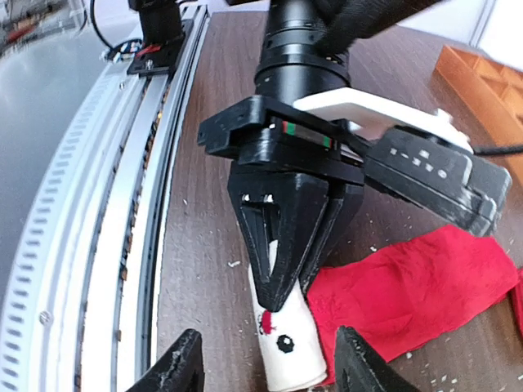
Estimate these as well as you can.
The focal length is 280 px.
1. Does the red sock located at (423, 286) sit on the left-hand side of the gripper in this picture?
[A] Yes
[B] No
[B]
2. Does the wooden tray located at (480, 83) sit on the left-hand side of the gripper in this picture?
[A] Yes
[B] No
[B]
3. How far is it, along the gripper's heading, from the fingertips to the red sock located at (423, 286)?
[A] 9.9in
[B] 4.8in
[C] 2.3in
[C]
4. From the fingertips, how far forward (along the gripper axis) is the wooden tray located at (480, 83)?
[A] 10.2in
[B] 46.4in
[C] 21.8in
[A]
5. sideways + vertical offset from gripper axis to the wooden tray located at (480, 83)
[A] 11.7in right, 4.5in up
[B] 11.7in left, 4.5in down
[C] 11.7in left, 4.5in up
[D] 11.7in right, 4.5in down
[A]
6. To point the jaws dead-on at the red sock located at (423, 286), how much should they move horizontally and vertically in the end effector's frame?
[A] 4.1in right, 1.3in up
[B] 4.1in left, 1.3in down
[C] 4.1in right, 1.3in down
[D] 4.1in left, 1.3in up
[C]
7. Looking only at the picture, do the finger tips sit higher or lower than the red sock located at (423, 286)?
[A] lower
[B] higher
[A]
